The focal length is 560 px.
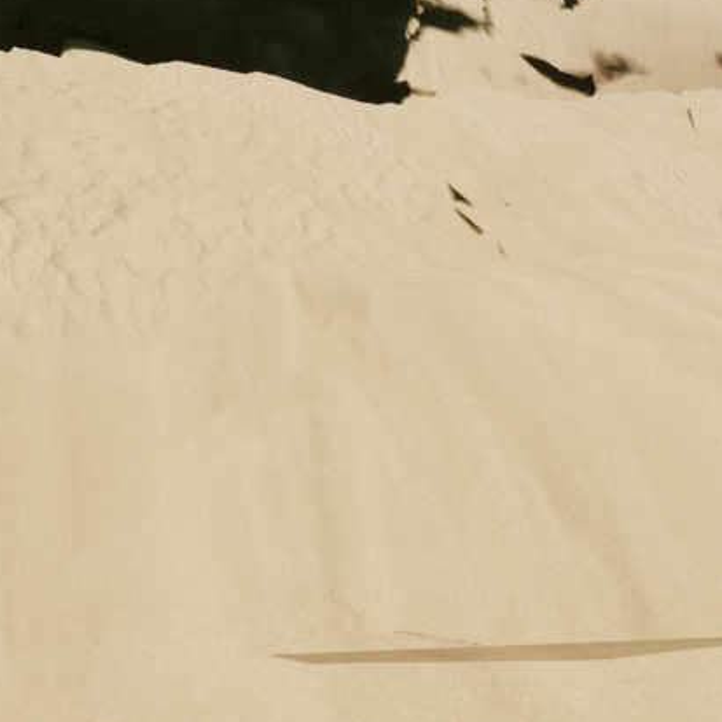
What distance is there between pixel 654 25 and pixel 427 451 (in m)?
29.6

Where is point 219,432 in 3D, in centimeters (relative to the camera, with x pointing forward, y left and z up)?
(415, 99, -50)

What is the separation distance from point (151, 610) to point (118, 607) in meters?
0.18

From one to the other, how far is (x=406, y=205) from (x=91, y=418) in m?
6.82

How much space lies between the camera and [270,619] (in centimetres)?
347

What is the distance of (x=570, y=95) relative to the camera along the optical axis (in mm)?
23719

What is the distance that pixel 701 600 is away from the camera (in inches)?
137

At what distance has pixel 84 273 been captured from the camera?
6269 millimetres

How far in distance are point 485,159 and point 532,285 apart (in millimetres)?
8053

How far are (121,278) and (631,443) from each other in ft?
17.7

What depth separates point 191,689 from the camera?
3.26m

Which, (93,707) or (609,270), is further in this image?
(609,270)

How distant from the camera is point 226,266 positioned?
268 inches

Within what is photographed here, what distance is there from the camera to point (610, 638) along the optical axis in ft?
11.5

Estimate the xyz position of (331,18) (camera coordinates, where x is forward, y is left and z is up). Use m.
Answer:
(18.74, 0.98, 11.90)

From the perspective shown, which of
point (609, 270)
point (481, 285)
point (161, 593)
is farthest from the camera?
point (609, 270)

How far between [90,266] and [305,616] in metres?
4.66

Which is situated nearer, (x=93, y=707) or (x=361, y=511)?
(x=93, y=707)

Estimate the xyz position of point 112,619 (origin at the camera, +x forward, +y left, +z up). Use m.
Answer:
(3.38, 1.37, -1.44)

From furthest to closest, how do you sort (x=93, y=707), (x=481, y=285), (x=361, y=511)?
(x=481, y=285), (x=361, y=511), (x=93, y=707)

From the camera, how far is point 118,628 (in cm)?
336

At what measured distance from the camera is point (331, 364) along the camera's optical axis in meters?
6.21

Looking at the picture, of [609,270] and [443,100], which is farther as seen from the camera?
[443,100]
